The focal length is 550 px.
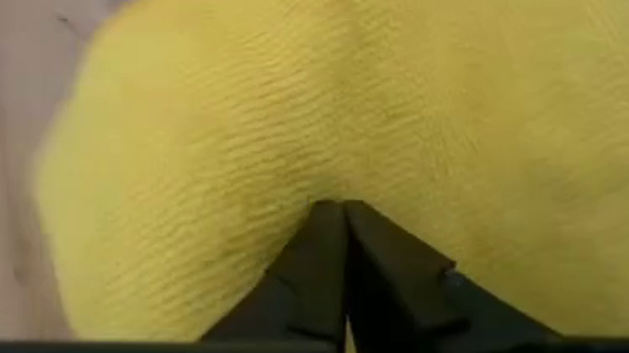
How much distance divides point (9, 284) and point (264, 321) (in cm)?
13.8

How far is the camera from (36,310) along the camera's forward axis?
0.541ft

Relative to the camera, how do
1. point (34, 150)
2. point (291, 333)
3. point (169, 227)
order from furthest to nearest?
point (34, 150), point (169, 227), point (291, 333)

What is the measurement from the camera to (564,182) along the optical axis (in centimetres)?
11.3

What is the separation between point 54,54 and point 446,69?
0.134m

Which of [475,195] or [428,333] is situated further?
[475,195]

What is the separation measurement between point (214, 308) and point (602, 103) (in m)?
0.087

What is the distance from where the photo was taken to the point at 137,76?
4.30 inches

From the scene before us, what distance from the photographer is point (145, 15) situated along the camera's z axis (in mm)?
113

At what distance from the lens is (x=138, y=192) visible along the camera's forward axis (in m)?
0.104

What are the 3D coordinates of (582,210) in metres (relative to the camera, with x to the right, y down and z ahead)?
(0.053, 0.007, 0.112)

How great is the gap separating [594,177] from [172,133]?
0.278 ft

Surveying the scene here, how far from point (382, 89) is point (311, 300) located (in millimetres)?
58

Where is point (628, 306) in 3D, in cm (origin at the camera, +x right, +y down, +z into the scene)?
(6.0, 2.5, 10.9)

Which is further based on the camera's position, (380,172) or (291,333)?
(380,172)

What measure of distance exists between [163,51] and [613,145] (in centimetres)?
9.3

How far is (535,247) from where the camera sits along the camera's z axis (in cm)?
11.2

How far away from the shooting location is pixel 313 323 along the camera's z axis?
6.2 centimetres

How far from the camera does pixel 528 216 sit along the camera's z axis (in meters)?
0.113

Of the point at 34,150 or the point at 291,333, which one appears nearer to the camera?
the point at 291,333

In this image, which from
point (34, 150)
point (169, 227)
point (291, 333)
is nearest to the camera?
point (291, 333)

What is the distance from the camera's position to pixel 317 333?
0.198 ft

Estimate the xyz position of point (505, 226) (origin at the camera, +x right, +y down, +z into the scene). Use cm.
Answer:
(3.8, 1.0, 11.3)
